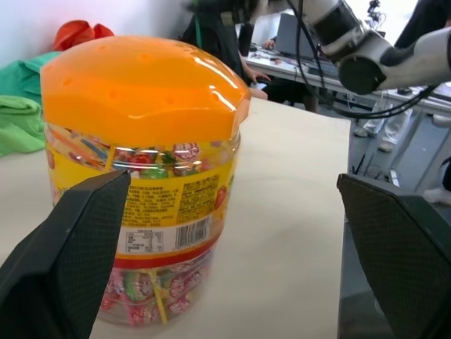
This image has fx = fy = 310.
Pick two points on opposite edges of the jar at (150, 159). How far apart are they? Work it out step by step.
Real span ≈ 21.6 cm
Edge pixels: (142, 37), (161, 322)
Span in pixels = √((161 − 142)² + (322 − 37)²) = 286 px
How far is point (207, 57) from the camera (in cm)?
19.7
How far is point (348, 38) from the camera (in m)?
0.40
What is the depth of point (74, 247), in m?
0.06
